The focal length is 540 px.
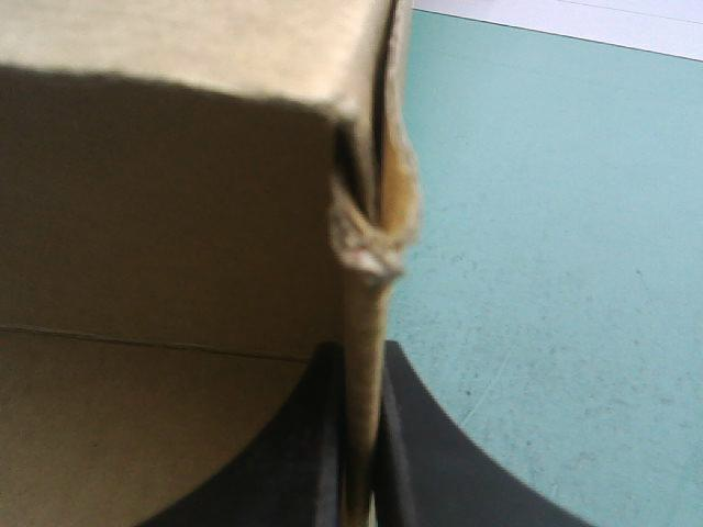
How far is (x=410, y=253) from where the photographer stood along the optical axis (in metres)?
0.293

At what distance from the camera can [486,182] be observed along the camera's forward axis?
32.7 centimetres

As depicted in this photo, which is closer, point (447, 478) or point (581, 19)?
point (447, 478)

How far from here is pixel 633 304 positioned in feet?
0.901

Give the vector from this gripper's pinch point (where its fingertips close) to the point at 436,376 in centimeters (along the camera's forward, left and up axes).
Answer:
(12.7, -3.8, -3.1)

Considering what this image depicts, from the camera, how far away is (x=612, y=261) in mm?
291

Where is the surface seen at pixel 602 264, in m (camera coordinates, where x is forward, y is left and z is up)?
(0.290, -0.134, -0.014)

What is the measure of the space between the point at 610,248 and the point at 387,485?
261 mm

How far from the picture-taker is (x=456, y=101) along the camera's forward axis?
375 millimetres

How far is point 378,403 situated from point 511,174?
0.268m

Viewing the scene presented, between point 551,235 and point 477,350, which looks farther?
point 551,235

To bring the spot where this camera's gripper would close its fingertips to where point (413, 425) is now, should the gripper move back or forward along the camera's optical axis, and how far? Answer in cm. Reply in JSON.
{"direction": "back", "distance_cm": 3.8}

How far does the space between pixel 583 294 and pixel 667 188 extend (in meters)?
0.103

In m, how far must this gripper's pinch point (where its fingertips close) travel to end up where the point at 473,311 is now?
0.160

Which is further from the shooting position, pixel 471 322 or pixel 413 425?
pixel 471 322

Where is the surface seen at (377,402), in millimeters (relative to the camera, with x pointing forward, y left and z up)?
(87, -4, -26)

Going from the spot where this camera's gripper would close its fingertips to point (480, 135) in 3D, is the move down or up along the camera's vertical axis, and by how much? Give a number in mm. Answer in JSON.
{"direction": "up", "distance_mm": 98}

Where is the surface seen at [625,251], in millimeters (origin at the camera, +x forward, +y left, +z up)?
(295, -148, -8)

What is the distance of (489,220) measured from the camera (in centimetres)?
30.8

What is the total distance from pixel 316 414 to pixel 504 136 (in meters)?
0.300

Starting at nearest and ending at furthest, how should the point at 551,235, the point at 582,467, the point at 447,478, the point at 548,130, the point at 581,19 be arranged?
the point at 447,478 < the point at 582,467 < the point at 551,235 < the point at 548,130 < the point at 581,19

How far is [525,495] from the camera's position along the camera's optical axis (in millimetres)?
66

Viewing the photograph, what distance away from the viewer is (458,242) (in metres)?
0.298

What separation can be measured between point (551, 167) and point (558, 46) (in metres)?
0.136

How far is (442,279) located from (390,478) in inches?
8.42

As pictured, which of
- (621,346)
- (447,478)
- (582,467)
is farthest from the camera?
(621,346)

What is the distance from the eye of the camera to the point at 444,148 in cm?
34.5
